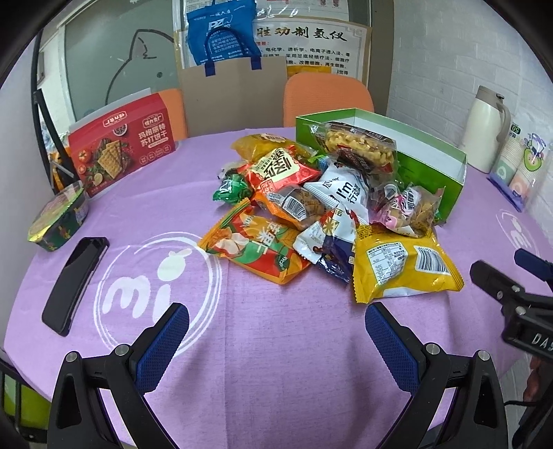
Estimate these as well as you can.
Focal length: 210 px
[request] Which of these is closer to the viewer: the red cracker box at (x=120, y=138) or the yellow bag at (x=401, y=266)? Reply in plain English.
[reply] In the comparison between the red cracker box at (x=120, y=138) and the yellow bag at (x=401, y=266), the closer to the camera is the yellow bag.
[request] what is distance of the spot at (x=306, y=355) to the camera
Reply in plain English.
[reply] The estimated depth of the spot at (x=306, y=355) from the camera is 14 cm.
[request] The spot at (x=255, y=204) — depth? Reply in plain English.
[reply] The spot at (x=255, y=204) sits 24 cm from the camera.
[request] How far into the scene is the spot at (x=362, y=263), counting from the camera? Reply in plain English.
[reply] From the lens, the spot at (x=362, y=263) is about 16 cm away.
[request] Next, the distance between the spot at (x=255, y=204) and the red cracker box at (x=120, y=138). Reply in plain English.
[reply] The real-world distance between the spot at (x=255, y=204) and the red cracker box at (x=120, y=138) is approximately 35 cm.
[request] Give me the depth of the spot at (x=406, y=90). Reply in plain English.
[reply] In this image, the depth of the spot at (x=406, y=90) is roughly 69 cm.
